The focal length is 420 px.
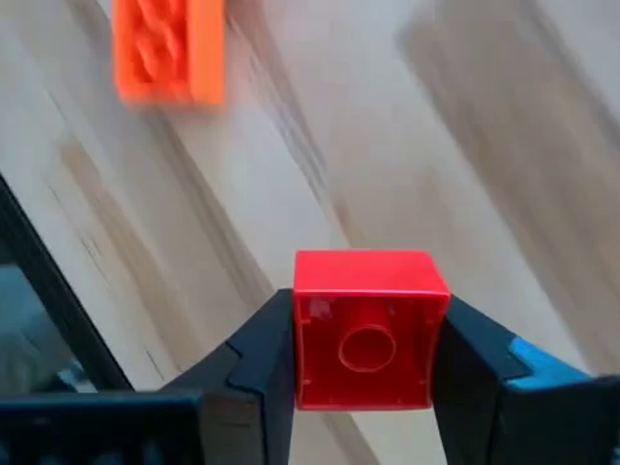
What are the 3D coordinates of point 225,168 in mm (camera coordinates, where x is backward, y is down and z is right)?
(-163, -25, -33)

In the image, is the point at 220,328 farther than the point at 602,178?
Yes

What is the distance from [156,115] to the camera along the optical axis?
6.58 inches

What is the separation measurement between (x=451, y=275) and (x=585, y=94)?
6.9cm

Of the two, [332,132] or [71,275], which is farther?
[71,275]

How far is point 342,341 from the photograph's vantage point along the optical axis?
0.084 metres

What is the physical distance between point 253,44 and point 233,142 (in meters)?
0.036

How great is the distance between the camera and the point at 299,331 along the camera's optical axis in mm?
87

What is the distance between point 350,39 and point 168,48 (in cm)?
6.1

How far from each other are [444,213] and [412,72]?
0.048 meters

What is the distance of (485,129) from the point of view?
0.134m

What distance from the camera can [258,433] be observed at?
0.063 metres

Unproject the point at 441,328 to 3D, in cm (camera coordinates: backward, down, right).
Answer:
(-8.3, 1.9, 2.6)

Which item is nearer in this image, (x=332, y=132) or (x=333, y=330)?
(x=333, y=330)

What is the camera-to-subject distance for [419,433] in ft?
0.529

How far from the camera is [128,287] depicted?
7.42 inches

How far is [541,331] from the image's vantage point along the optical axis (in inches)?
5.54

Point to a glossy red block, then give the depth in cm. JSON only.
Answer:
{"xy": [367, 328], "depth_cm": 8.5}
